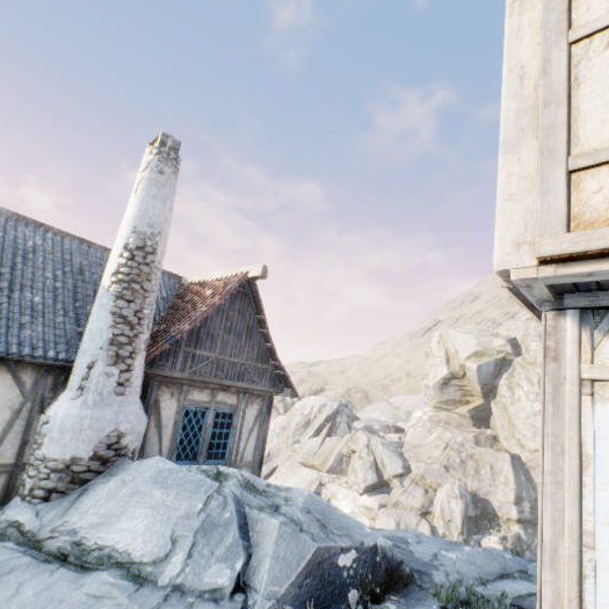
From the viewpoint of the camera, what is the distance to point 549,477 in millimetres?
2267

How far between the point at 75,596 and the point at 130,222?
6.08 metres

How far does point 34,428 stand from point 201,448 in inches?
133

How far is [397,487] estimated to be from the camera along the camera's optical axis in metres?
28.6

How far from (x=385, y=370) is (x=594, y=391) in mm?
70208

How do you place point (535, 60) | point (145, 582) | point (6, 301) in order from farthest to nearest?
point (6, 301)
point (145, 582)
point (535, 60)

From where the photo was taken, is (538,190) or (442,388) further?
(442,388)

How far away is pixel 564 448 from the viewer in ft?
7.41

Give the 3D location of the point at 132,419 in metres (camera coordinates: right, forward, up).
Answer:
(-3.17, 6.85, -2.14)

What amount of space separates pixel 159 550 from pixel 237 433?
4.80 metres

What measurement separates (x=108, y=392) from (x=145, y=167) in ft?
15.1

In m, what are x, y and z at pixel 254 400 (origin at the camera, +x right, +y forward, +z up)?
(-1.37, 10.18, -2.69)

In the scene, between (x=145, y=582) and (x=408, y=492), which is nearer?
(x=145, y=582)

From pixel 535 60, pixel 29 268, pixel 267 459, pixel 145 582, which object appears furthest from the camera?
pixel 267 459

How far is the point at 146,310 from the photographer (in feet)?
24.2

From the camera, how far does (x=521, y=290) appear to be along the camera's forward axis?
7.94 feet

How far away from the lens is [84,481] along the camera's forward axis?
6.10m

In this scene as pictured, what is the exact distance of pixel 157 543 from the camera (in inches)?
195

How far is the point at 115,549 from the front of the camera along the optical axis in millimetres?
4931

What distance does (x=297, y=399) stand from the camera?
54358 mm

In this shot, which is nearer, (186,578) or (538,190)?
(538,190)

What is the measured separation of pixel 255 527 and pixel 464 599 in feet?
13.1

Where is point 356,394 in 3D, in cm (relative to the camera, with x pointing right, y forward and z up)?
(812, 5673, -1414)
